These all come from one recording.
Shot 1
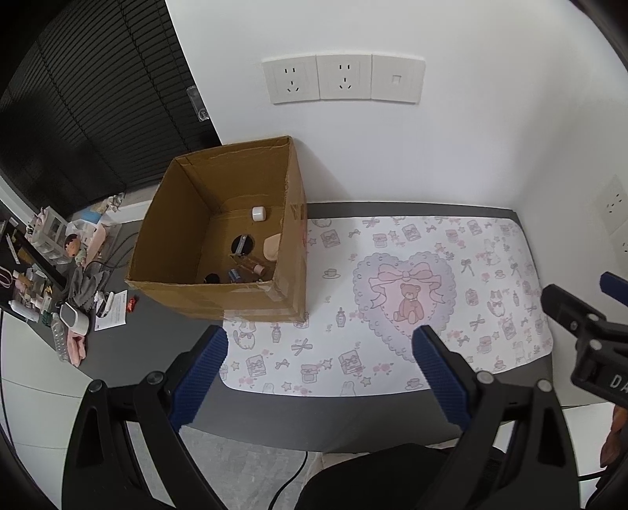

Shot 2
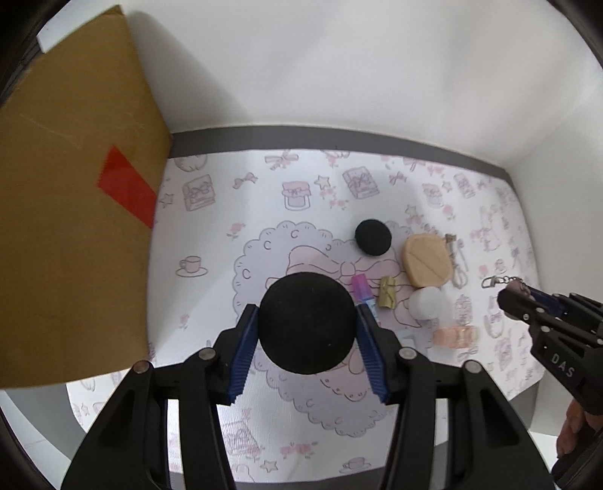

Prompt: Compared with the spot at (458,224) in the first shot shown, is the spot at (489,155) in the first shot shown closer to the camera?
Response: yes

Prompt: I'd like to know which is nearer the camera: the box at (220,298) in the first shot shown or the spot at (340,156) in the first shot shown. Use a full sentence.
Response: From the camera's viewpoint, the closer of the box at (220,298) in the first shot shown and the spot at (340,156) in the first shot shown is the box at (220,298) in the first shot shown.

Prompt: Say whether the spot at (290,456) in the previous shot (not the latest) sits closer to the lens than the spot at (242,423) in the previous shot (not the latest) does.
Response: no

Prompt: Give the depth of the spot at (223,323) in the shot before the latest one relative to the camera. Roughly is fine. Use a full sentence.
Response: From the look of it, the spot at (223,323) in the shot before the latest one is 486 mm from the camera.

